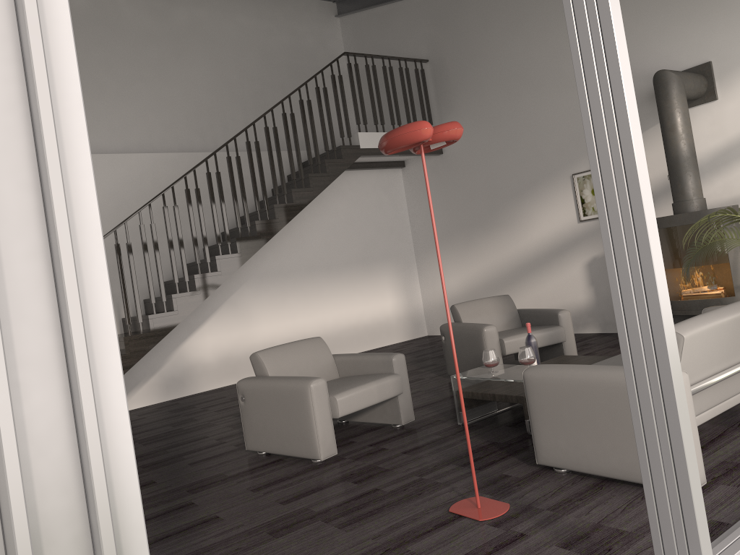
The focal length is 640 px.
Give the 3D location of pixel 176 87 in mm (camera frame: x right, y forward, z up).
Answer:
(-2780, 9208, 2371)

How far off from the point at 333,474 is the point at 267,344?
4803 mm

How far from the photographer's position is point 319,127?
10588mm

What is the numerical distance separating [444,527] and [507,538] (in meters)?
0.31

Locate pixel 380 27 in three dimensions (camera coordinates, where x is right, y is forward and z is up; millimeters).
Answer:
(167, 10230, 3593)

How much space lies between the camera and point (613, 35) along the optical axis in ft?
6.13

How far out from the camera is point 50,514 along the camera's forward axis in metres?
0.88

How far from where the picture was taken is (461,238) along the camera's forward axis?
30.5 feet

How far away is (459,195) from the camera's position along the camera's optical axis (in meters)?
9.23

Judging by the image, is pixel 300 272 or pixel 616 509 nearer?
pixel 616 509

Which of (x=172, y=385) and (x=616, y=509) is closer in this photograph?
(x=616, y=509)

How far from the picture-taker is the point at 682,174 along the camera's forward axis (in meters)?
5.99

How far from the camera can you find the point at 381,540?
2.79 m

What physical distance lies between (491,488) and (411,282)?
6.90 m

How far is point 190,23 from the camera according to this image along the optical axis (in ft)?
31.0

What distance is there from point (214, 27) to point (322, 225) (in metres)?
3.46

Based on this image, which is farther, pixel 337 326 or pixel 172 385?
pixel 337 326

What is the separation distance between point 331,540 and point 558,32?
21.7ft

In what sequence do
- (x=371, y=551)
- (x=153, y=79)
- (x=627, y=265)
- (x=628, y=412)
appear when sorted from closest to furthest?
1. (x=627, y=265)
2. (x=371, y=551)
3. (x=628, y=412)
4. (x=153, y=79)

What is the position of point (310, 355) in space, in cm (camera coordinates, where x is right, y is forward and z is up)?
(-45, 488, -79)

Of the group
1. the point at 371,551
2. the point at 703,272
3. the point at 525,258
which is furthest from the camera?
the point at 525,258

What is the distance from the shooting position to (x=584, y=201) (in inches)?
298

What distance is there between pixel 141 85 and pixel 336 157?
119 inches
